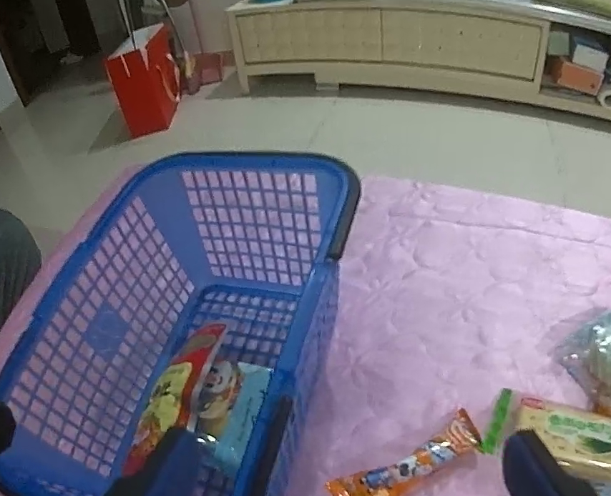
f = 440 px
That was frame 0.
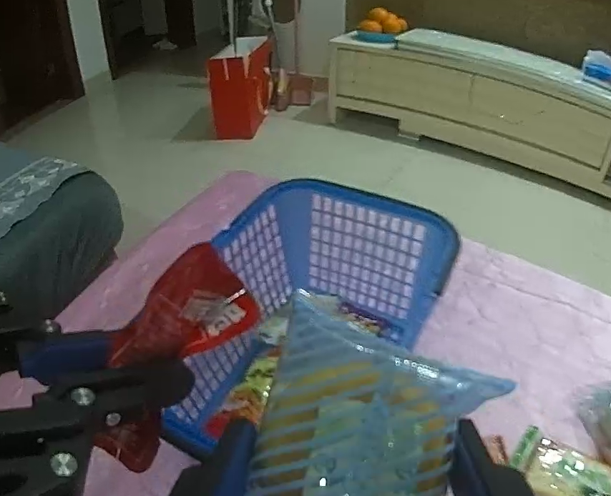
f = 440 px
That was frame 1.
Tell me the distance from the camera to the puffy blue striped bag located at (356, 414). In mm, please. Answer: Relative to the camera, the puffy blue striped bag located at (356, 414) sits at a depth of 97 millimeters.
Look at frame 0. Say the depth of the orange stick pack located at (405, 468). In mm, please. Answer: Relative to the camera, the orange stick pack located at (405, 468) sits at a depth of 230 millimeters.
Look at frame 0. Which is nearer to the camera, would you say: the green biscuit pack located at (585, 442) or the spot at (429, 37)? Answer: The nearer to the camera, of the green biscuit pack located at (585, 442) and the spot at (429, 37), is the green biscuit pack located at (585, 442).
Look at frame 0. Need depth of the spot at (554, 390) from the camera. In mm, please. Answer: The spot at (554, 390) is at a depth of 275 millimeters.
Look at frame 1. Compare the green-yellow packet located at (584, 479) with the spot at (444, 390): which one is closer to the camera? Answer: In the comparison between the green-yellow packet located at (584, 479) and the spot at (444, 390), the closer to the camera is the spot at (444, 390).
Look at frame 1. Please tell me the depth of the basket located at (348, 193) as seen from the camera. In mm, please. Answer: The basket located at (348, 193) sits 388 millimeters from the camera.
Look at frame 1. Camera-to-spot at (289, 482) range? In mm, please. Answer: By my estimate, the spot at (289, 482) is 92 millimeters from the camera.
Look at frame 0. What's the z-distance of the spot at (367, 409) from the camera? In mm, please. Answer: The distance from the camera to the spot at (367, 409) is 292 millimeters.
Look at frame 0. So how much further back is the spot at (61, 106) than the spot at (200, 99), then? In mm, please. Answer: With the spot at (200, 99) set to zero depth, the spot at (61, 106) sits at 424 millimeters.
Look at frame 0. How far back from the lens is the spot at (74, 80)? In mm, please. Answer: The spot at (74, 80) appears at a camera distance of 2505 millimeters.
